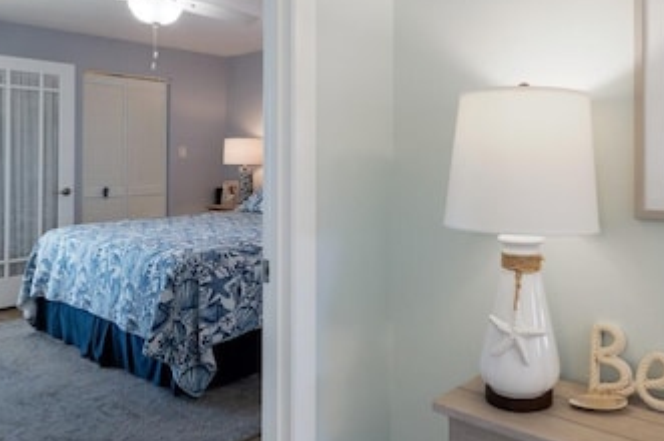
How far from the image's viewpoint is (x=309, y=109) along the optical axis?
56.7 inches

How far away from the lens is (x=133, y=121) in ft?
19.8

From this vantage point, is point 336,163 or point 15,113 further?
point 15,113

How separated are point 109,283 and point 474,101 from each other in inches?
120

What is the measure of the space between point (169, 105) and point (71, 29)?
3.92ft

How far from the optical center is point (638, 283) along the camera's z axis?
1.19m

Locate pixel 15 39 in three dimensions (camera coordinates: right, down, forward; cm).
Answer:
(-260, -157, 524)

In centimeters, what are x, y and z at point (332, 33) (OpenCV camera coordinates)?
(0, -50, 148)

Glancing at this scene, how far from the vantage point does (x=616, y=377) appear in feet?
4.10

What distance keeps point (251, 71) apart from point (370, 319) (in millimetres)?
5237

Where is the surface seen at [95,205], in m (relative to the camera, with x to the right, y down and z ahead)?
(-2.13, -0.20, 5.88)

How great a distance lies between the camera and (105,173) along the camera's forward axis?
5.90 m

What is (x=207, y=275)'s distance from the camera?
3.36 m

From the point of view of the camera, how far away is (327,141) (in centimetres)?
151

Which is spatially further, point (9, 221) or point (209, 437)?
point (9, 221)

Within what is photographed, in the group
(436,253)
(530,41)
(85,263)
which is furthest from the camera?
(85,263)

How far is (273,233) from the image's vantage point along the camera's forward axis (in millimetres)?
1468

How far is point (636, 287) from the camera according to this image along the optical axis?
1.19m

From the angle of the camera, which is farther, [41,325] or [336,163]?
[41,325]

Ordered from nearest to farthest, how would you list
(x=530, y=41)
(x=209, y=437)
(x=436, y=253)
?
(x=530, y=41), (x=436, y=253), (x=209, y=437)

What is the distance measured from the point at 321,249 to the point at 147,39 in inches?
192

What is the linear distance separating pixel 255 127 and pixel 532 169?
5.67m

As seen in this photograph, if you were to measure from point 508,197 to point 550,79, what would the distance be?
0.41m
